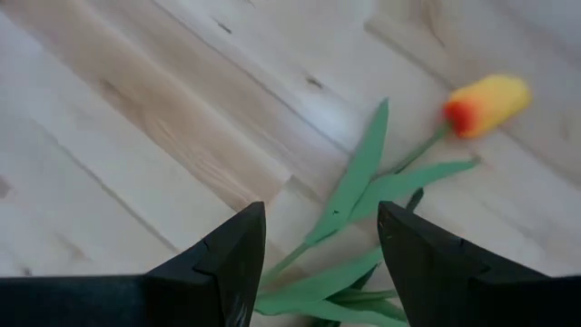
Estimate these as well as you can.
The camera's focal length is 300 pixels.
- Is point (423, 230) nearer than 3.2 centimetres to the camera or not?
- No.
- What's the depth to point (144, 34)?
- 21.6 centimetres.
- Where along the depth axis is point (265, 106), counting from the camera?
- 20.6 centimetres.
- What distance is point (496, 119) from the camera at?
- 17.4 centimetres.
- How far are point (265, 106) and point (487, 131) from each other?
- 15.1 centimetres.
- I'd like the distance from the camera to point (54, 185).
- 20.7 centimetres.
